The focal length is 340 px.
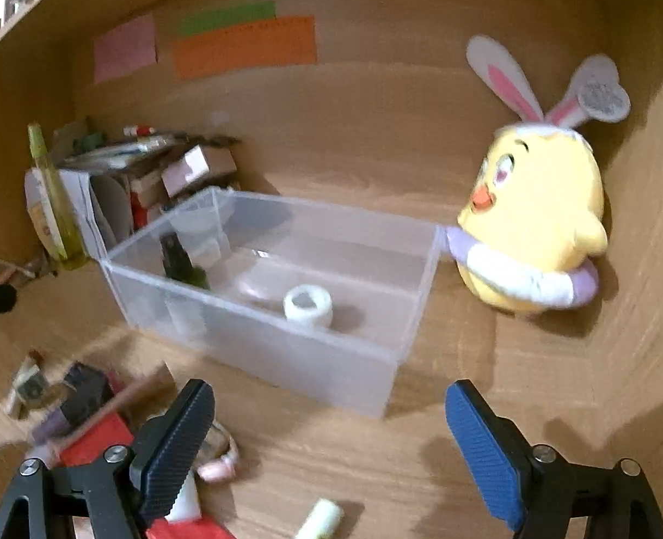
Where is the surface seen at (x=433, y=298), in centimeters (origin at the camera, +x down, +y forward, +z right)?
(2.7, 31.4, 9.9)

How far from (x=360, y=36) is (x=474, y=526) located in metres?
0.438

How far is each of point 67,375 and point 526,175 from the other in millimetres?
419

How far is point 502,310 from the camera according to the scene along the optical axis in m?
0.295

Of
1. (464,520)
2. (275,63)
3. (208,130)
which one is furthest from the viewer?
(208,130)

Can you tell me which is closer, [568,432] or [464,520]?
[464,520]

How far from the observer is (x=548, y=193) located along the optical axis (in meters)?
0.211

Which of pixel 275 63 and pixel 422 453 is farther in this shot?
pixel 275 63

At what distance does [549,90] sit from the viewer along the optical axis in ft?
0.881

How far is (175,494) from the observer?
2.55 inches

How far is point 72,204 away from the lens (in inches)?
13.55

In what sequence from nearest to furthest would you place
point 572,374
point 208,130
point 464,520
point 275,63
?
point 464,520 < point 572,374 < point 275,63 < point 208,130

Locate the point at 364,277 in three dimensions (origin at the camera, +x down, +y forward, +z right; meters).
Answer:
(0.008, 0.338, 0.033)

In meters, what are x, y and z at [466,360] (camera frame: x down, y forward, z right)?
(0.071, 0.248, 0.109)

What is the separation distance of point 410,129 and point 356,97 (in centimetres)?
7.1

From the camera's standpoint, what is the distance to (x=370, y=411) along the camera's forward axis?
206 millimetres

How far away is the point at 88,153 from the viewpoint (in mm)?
364

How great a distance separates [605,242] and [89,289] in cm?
50.5

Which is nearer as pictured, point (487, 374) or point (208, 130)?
point (487, 374)

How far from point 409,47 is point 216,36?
0.771 ft

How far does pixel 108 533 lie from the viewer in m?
0.038

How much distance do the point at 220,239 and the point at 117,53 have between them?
14.42 inches

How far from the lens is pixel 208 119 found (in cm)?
40.3
